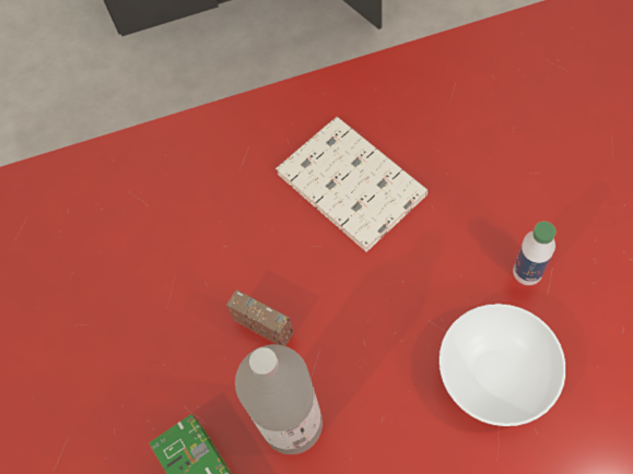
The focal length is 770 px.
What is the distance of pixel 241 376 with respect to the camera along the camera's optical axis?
91.1 centimetres

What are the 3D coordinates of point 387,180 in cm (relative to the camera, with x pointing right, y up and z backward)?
(11.8, 9.3, -127.8)

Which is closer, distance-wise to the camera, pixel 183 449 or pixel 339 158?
pixel 183 449

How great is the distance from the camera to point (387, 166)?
4.233 feet

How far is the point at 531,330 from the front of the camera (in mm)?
1133

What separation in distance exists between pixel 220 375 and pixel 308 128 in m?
0.46

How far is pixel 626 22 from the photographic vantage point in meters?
1.41

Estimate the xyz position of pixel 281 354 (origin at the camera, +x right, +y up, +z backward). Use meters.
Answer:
(-0.040, -0.136, -0.901)

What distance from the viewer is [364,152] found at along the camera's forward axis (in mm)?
1306

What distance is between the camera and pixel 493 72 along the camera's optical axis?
1.38 metres

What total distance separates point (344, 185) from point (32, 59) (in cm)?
172.7

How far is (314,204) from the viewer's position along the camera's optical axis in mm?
1287

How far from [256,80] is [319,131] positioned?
123.0cm

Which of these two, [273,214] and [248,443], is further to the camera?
[273,214]

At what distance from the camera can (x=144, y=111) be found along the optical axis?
2.48m

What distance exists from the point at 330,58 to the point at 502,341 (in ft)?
5.14
